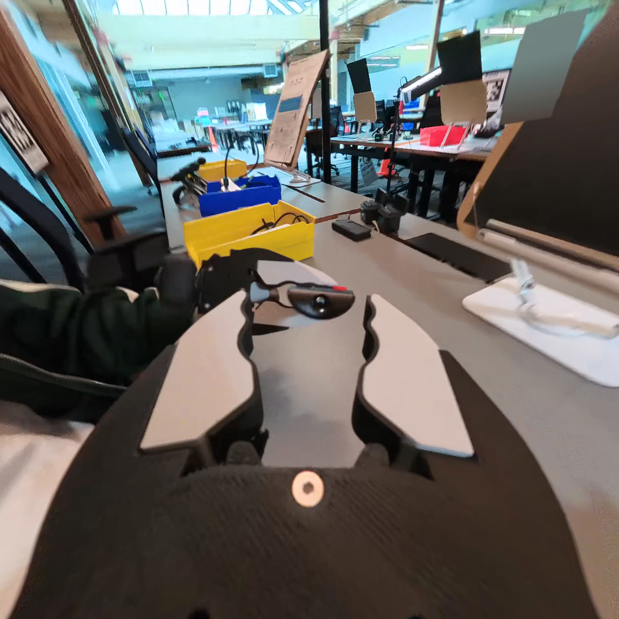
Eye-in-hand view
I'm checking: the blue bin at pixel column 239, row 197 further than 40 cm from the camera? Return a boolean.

true

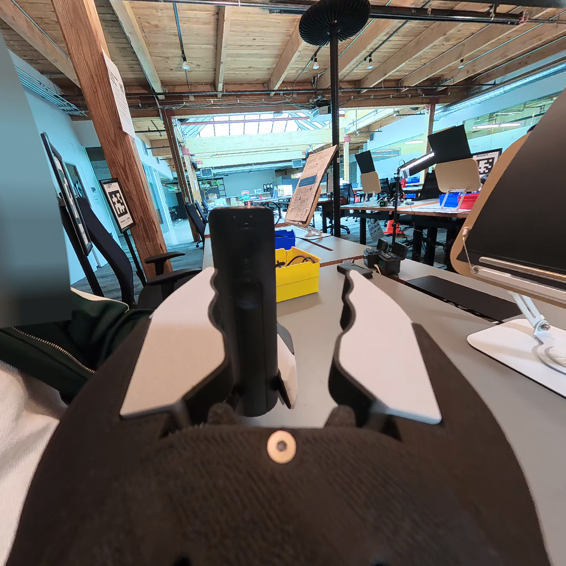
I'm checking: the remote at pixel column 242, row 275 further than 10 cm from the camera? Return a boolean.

true

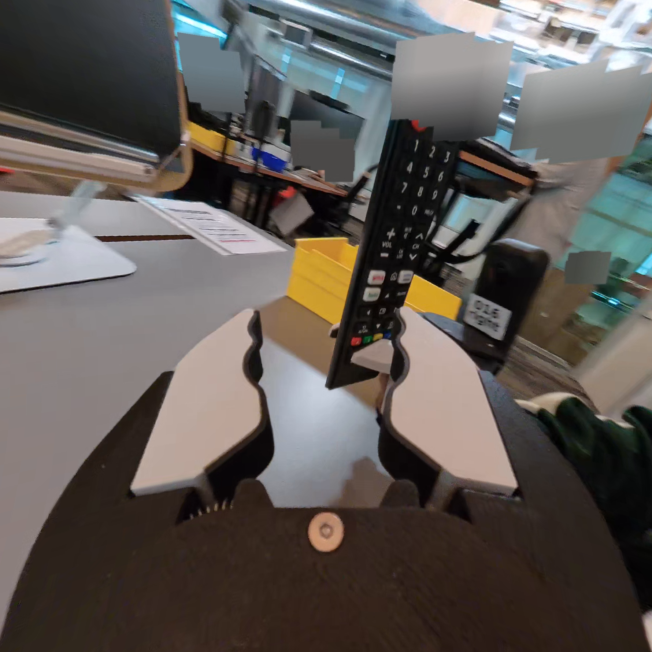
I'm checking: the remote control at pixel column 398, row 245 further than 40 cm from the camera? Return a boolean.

false

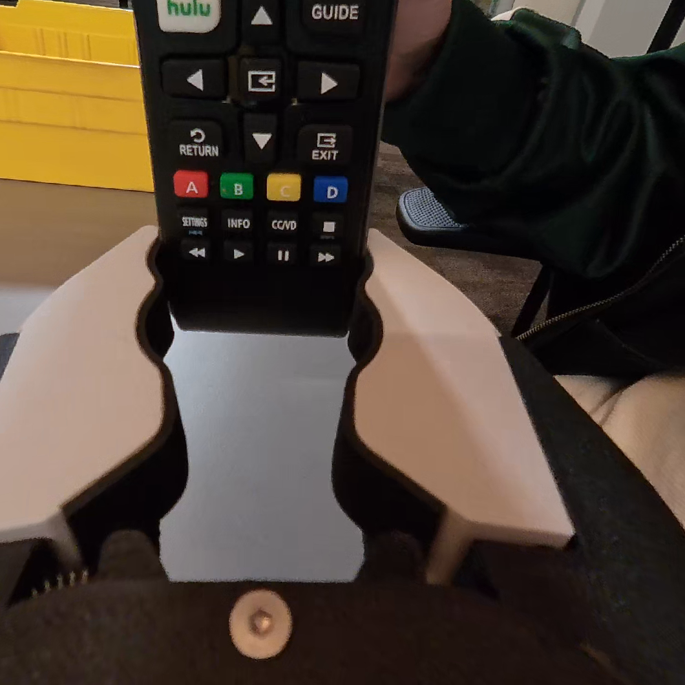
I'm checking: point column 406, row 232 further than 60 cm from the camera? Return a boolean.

false

